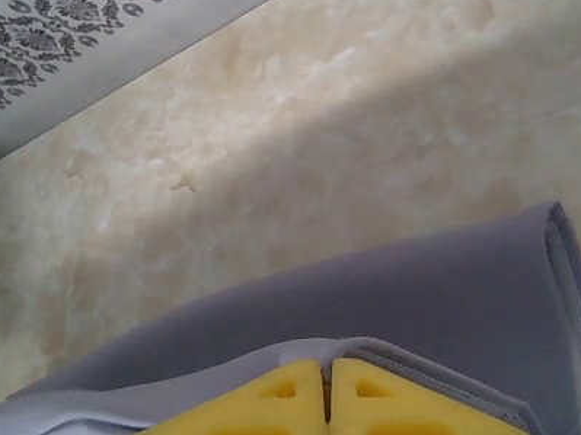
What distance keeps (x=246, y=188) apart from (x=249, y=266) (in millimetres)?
50

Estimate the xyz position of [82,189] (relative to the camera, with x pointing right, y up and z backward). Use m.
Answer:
(-0.177, 0.024, -0.496)

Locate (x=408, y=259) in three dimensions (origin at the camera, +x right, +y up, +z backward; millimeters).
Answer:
(54, -19, -261)

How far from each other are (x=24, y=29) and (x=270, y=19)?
203mm

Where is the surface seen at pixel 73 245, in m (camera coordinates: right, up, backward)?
(-0.178, -0.022, -0.484)

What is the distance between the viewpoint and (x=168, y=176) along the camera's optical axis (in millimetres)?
417

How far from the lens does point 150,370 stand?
13.00 inches

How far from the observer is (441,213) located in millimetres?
268

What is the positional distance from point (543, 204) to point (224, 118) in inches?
8.86

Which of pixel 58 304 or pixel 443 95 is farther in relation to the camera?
pixel 58 304

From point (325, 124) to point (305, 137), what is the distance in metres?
0.016

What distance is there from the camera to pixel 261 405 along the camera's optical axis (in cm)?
7.7

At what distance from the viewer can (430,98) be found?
284 mm

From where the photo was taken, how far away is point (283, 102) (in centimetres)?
35.6

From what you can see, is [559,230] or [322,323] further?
[322,323]

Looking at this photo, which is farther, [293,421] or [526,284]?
[526,284]

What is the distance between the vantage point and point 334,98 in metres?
0.328

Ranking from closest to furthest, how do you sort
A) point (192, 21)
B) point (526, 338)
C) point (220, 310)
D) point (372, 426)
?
point (372, 426), point (526, 338), point (220, 310), point (192, 21)

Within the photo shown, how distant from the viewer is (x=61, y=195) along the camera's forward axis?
20.33 inches

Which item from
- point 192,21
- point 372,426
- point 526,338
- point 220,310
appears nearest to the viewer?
point 372,426

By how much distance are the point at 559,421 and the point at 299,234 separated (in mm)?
163

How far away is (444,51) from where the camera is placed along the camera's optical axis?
0.934 feet

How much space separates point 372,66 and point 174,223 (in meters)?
0.177
